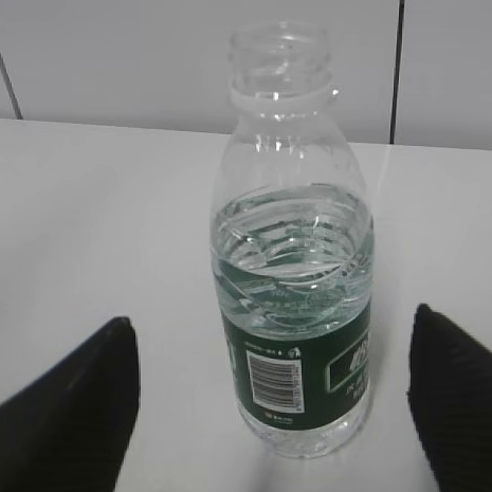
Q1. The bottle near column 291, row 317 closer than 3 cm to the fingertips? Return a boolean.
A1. false

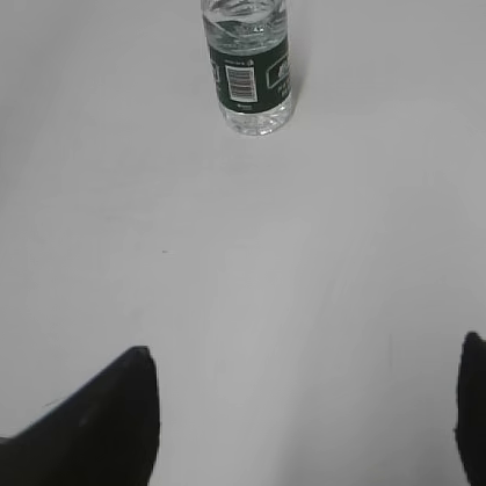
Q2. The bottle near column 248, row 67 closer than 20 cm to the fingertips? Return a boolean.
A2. false

